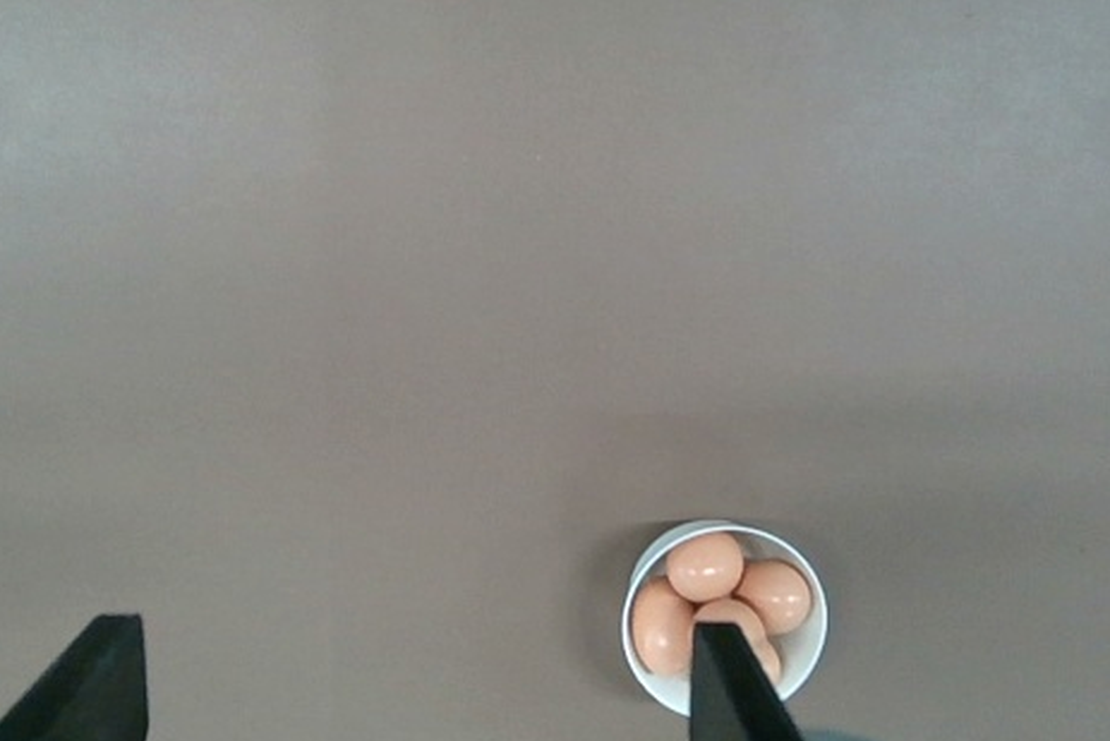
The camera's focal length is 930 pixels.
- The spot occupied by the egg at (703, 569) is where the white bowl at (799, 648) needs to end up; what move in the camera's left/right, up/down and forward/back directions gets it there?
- 2.3 in to the left, then 2.0 in up, then 0.5 in back.
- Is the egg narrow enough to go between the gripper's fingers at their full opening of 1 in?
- Nope.
